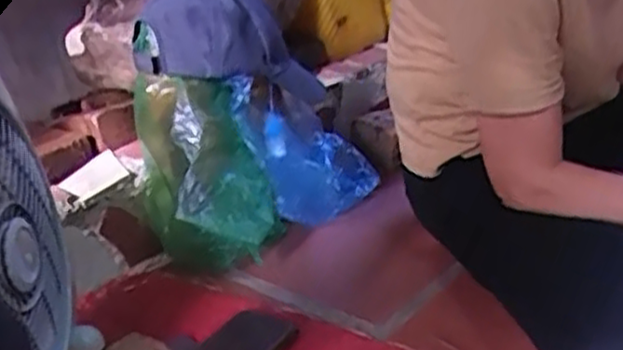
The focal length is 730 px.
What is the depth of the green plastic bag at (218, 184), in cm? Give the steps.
Opposite edges: (143, 72), (216, 271)
Actual size ≈ 26.4 cm
Apparent size = √((216 − 143)² + (271 − 72)²) = 212 px
Depth = focal length × actual size / apparent size = 730 × 26.4 / 212 = 90.9 cm
